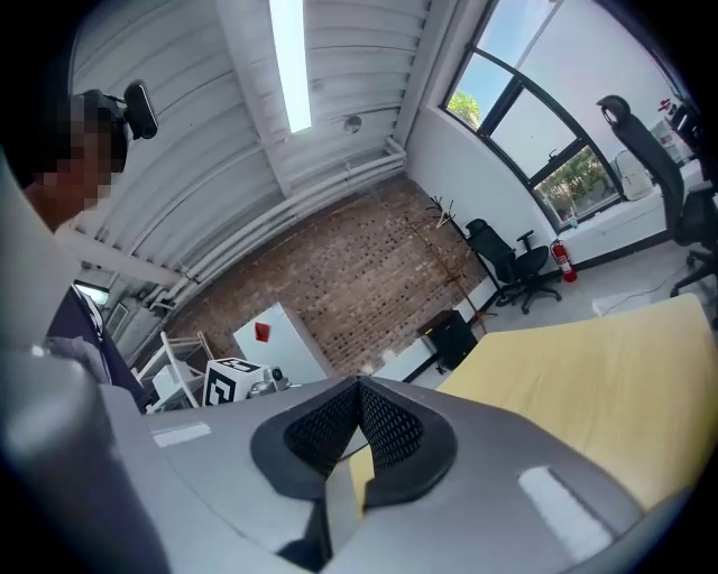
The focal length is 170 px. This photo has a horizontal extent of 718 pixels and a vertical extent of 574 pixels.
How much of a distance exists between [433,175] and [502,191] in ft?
3.39

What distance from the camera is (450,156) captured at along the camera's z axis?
170.4 centimetres

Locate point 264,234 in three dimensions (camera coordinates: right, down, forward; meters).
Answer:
(-1.200, -0.709, 1.892)

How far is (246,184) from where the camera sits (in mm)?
1496

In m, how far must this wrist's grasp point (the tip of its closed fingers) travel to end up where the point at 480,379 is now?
0.46

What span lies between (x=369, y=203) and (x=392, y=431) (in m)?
2.63

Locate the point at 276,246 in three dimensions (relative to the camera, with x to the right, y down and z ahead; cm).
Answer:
(-111.3, -60.5, 207.7)

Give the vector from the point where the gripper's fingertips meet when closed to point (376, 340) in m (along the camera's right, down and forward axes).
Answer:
(0.203, 0.536, 1.877)

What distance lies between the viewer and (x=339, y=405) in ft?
0.29

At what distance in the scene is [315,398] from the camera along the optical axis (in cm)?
8.3

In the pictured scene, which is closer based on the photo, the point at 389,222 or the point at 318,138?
the point at 318,138

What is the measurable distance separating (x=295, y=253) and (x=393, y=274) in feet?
4.24

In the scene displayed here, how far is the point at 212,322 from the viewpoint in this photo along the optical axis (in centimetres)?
179.4

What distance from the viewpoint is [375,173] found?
6.873ft

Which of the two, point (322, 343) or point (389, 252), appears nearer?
point (322, 343)

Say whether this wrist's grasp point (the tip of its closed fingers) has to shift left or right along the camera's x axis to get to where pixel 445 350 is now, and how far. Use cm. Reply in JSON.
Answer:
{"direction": "right", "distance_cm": 88.0}

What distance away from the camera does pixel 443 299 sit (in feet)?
7.03

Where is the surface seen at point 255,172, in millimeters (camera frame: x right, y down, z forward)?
(-1144, -1305, 1442)

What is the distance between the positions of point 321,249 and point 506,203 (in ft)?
7.80

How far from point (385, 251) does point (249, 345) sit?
73.72 inches

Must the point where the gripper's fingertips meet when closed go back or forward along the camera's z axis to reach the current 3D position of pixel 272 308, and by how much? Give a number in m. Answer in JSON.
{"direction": "forward", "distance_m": 1.250}

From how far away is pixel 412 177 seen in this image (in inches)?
97.00

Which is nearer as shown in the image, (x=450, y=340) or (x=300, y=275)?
(x=450, y=340)

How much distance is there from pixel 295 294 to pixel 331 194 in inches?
55.42

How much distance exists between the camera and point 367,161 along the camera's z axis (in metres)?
2.32
